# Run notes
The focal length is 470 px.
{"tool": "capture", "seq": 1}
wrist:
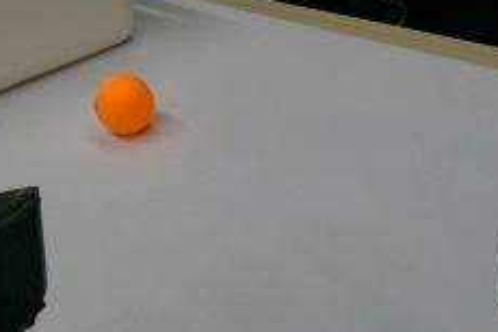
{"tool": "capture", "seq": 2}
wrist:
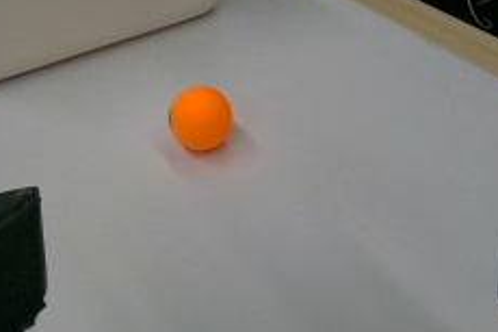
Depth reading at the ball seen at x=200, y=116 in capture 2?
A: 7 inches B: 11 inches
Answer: B
